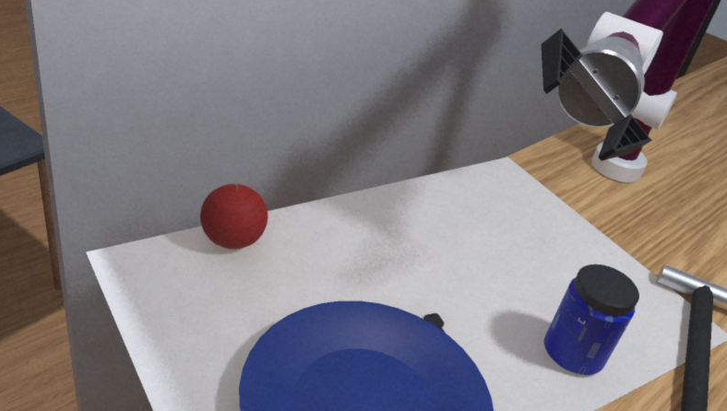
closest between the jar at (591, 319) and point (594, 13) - The jar at (591, 319)
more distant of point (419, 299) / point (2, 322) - Point (2, 322)
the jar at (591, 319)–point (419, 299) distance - 0.198 metres
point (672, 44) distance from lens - 0.995 metres
